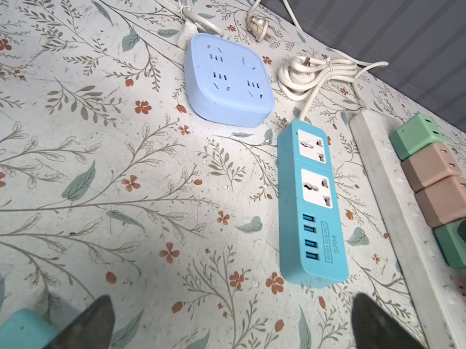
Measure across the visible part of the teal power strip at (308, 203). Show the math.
True span ≈ 5.9 cm
Endpoints: (278, 208), (337, 199)
Apparent span = √((337 - 278)² + (208 - 199)²) = 60 px
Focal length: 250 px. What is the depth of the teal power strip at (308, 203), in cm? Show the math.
Depth = focal length × true span / apparent span = 250 × 5.9 / 60 = 24.6 cm
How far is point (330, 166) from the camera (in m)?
0.273
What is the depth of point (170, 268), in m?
0.191
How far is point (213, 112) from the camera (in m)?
0.260
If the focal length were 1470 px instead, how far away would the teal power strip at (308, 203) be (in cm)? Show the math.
Depth = focal length × true span / apparent span = 1470 × 5.9 / 60 = 144.6 cm
